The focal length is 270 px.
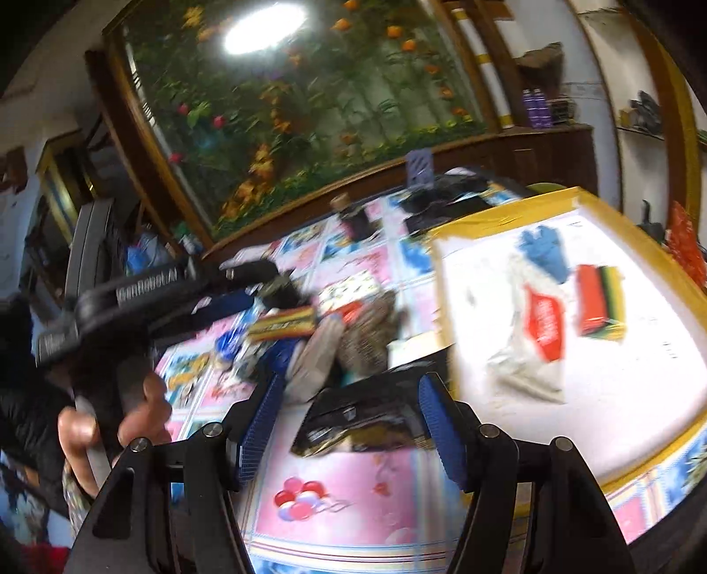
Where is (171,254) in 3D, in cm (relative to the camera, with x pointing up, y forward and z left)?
(35.4, 158.0, 123.7)

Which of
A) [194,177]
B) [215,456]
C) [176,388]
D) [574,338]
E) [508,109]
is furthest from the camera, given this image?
[194,177]

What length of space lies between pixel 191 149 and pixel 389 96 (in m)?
1.176

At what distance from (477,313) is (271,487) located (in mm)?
251

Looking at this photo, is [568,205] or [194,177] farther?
[194,177]

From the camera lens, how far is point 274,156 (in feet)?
4.219

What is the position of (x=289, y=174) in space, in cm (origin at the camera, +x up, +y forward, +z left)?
(73.1, 136.9, 33.4)

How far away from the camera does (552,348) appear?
0.141 metres

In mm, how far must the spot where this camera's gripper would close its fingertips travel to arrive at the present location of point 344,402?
66

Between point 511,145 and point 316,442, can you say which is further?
point 511,145

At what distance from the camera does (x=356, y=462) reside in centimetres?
18.6

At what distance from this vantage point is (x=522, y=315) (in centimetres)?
16.2

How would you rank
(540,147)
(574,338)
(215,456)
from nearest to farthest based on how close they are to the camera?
1. (215,456)
2. (574,338)
3. (540,147)

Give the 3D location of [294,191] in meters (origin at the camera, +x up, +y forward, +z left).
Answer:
(0.634, 1.399, 0.303)

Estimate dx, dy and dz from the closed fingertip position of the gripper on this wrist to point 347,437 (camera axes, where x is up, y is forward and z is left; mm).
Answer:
(-68, 66, 2)

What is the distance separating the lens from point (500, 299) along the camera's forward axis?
23.9cm

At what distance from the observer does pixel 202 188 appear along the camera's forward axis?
139.8 cm

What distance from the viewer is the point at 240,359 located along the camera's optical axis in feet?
1.059

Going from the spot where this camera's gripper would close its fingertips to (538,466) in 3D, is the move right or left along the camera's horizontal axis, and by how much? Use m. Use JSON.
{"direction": "right", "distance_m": 0.053}

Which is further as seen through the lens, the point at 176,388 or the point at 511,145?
the point at 511,145

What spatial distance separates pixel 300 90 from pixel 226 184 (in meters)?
0.695

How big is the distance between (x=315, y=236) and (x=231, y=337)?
393mm

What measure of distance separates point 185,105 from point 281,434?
1.768m

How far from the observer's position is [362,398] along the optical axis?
0.179 meters

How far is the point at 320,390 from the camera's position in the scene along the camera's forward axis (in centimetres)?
23.0

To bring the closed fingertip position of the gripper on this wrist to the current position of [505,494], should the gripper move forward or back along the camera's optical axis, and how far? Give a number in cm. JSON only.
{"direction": "back", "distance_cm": 8.4}

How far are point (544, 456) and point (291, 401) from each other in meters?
0.245
